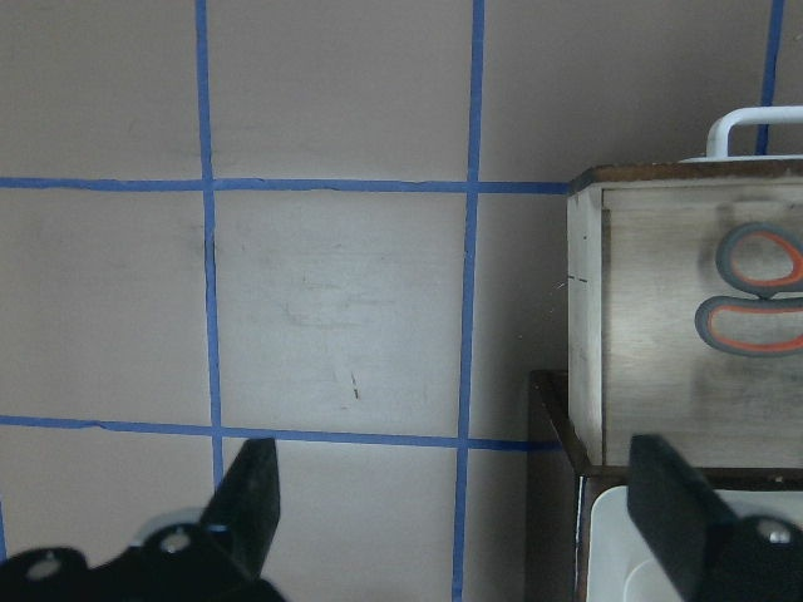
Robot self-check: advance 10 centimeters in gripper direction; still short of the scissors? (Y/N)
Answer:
Y
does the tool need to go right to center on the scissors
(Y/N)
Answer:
Y
